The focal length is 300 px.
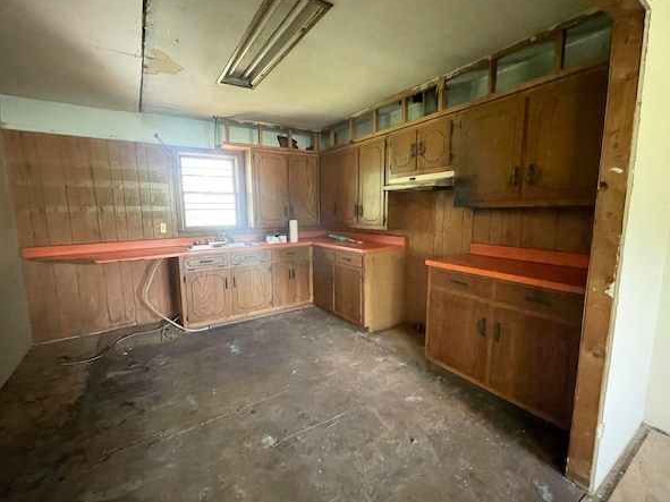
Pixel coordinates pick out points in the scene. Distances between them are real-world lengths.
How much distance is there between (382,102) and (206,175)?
2304mm

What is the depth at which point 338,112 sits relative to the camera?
3.50m

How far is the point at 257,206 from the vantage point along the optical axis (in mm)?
3912

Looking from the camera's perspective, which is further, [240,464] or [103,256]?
[103,256]

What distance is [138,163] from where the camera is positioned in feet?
10.9

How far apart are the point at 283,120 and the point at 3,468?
374 centimetres

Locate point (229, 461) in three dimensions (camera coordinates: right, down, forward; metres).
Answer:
(-0.58, 1.15, 1.63)

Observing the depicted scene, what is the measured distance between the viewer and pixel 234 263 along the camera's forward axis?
11.6ft

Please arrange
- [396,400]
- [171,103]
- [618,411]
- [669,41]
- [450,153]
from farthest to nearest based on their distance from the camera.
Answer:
[171,103]
[450,153]
[396,400]
[618,411]
[669,41]

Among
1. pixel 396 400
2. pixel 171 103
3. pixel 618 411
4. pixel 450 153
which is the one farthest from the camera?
pixel 171 103

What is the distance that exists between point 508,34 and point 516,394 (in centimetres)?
235

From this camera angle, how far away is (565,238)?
7.09 ft

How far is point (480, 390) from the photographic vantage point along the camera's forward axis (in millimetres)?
2267

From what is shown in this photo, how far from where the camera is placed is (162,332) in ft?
10.7

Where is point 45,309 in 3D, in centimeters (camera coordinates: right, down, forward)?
(-298, 60, 300)

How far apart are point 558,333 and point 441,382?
3.00ft

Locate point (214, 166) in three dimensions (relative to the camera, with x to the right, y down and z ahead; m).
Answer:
(-1.56, -1.10, 3.83)

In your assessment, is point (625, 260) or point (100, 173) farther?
point (100, 173)

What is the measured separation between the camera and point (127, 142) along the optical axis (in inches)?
128

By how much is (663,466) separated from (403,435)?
1348 mm

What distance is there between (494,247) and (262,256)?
8.25 ft

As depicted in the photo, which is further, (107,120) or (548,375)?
(107,120)

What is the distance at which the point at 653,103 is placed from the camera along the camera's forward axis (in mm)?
1363
